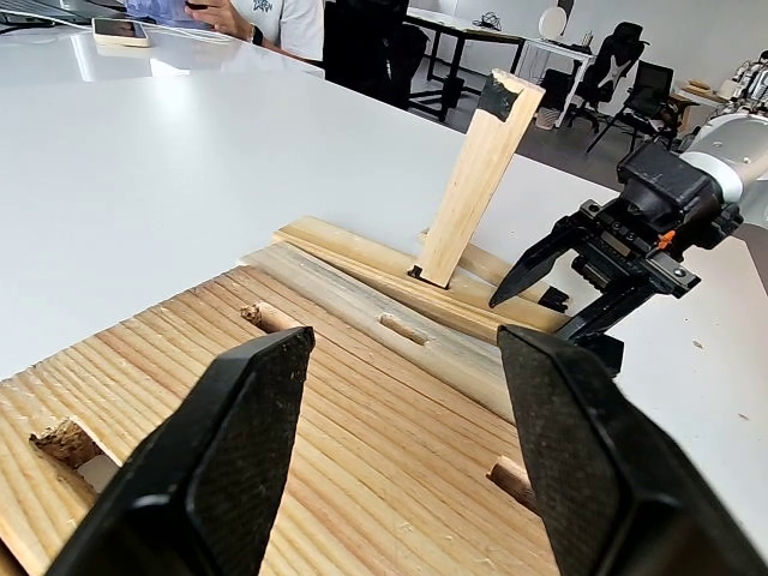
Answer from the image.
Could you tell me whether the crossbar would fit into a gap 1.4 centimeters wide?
No.
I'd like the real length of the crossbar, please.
12.2 centimeters.
